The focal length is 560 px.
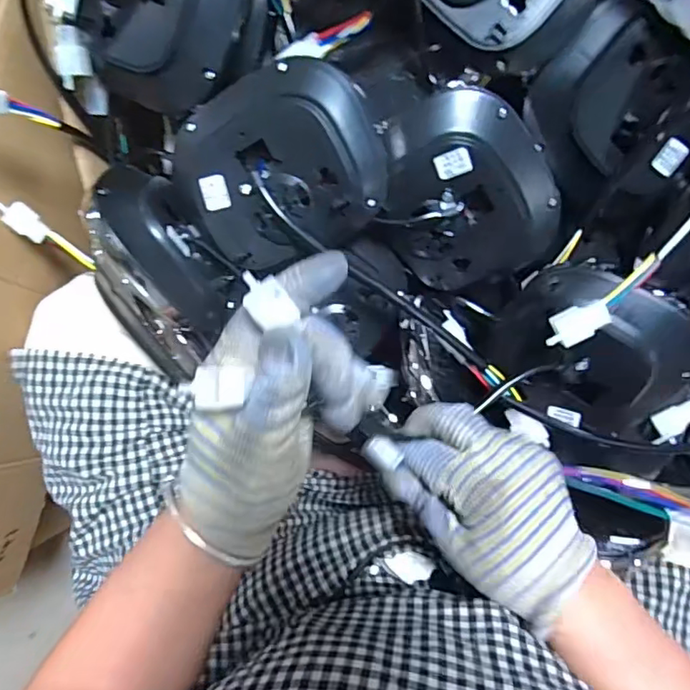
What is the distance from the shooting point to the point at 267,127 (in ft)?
1.175

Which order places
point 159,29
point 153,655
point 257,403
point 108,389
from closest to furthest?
point 257,403, point 153,655, point 159,29, point 108,389

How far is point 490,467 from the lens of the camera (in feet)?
0.998

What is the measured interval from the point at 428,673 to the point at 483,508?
3.27 inches

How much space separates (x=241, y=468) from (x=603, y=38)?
33.5 cm

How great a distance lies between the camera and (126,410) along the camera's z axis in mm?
418

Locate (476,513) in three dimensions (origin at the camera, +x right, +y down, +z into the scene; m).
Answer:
(0.069, 0.088, 0.294)

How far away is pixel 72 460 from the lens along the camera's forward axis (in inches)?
16.25

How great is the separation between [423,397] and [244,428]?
6.99 inches

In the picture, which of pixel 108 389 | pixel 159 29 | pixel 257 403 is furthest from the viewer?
pixel 108 389

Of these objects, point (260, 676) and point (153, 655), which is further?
point (153, 655)

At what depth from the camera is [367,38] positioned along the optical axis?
38.4 centimetres

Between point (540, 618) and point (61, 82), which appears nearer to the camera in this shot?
point (540, 618)

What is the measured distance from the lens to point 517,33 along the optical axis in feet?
1.124

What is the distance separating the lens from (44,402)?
0.417 meters

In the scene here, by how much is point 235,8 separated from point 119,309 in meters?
0.205

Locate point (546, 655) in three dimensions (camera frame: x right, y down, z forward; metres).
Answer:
(0.104, 0.160, 0.288)

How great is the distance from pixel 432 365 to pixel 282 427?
18.7 centimetres

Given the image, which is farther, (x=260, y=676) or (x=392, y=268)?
(x=392, y=268)

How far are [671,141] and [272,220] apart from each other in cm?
27.9

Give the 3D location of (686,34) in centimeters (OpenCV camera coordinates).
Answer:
(20.2, -18.4, 35.2)

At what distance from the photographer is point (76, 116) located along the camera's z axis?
412 mm

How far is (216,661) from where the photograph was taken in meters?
0.348
